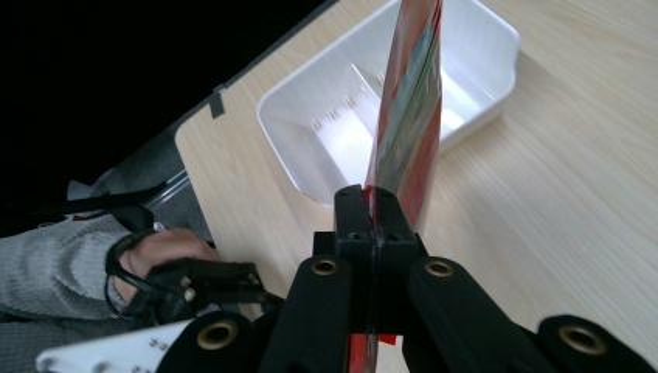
Could you estimate how much farther point (280, 118) is from the camera than point (615, 260)? Use inches.

around 4.4 inches

Range to point (87, 179)? Use inches.

around 51.6 inches

i need the depth for point (475, 67)
Use inches.

around 14.5 inches

If you stretched a string from point (87, 179) straight to point (280, 118), how long would it be? Use inches.

around 50.3 inches

Point (484, 103) — depth? Use inches.

around 14.4 inches

Now determine: point (373, 299) or point (207, 92), which is farther from the camera?

point (207, 92)

Now find how far point (615, 260) is from point (207, 92). Use inches.

around 50.4 inches

